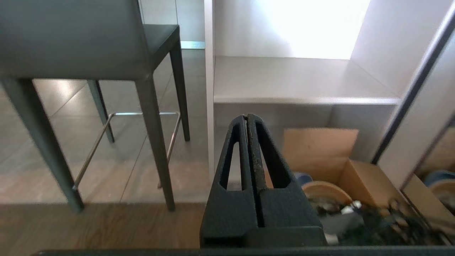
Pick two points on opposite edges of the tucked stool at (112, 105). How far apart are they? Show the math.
Physical size ~ 59.7 cm
Edge pixels: (14, 105), (186, 105)
Size in pixels = 186 - 14 = 172 px
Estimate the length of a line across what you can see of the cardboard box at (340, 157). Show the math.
Physical size ~ 38.2 cm
Edge pixels: (284, 131), (390, 181)
Size in pixels = sqrt((390 - 284)**2 + (181 - 131)**2) = 117 px
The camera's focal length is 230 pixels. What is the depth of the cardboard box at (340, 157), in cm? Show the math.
Depth = focal length * physical size / size in pixels = 230 * 38.2 / 117 = 75.1 cm
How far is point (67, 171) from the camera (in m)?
0.769
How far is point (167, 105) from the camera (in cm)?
150.0
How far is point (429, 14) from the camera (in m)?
0.579
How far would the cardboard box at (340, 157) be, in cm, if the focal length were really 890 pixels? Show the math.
Depth = focal length * physical size / size in pixels = 890 * 38.2 / 117 = 290.6 cm
